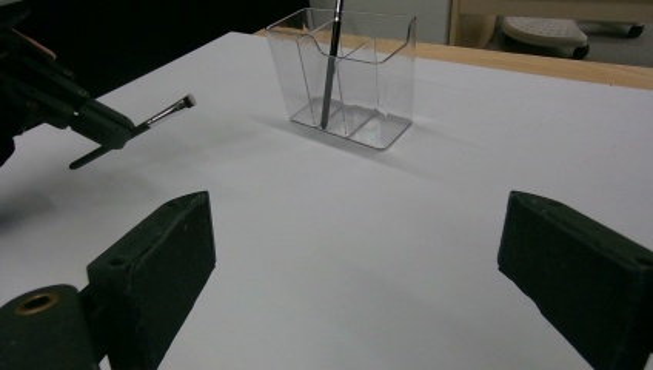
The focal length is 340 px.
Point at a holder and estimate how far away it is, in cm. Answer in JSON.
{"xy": [370, 111], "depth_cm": 29.0}
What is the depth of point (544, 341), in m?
0.18
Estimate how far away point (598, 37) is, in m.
1.66
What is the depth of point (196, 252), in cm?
8.3
